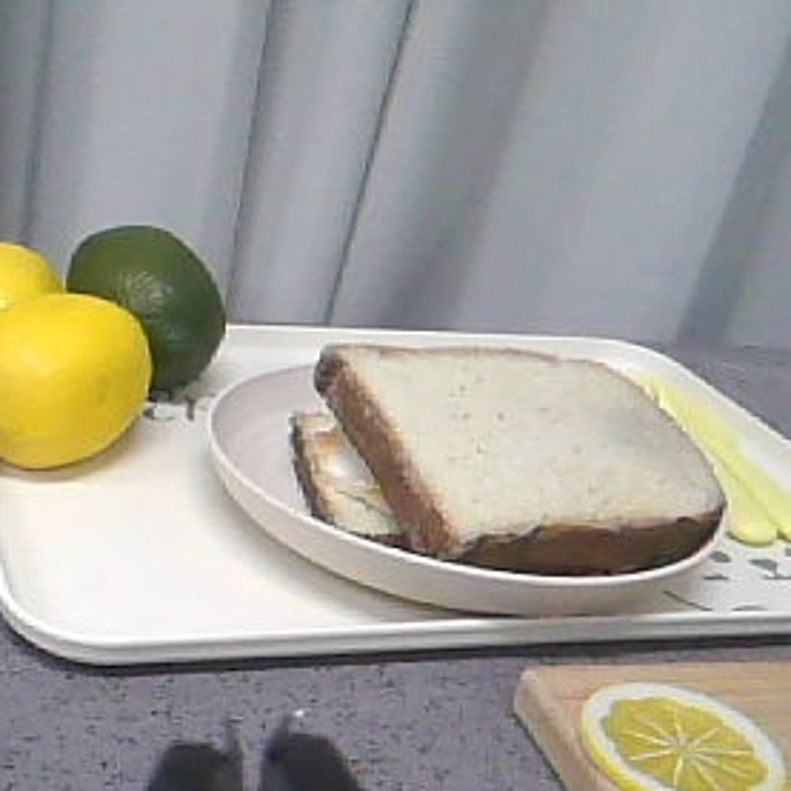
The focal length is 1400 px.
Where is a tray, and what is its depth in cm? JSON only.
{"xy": [124, 555], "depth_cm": 49.2}
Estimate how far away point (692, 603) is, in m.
0.527
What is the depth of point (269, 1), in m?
0.664
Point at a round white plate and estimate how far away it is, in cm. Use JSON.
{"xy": [264, 441], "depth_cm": 59.8}
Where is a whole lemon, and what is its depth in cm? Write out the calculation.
Location: (55, 375)
Edge pixels: (37, 297), (69, 459)
Span in the image = sqrt((69 - 37)**2 + (459 - 297)**2) = 165 px
Actual span ~ 6.3 cm
Depth = focal length * actual span / span in the image = 1400 * 6.3 / 165 = 53.5 cm
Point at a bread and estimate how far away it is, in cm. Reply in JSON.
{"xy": [518, 461], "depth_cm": 49.5}
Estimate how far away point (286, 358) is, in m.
0.688
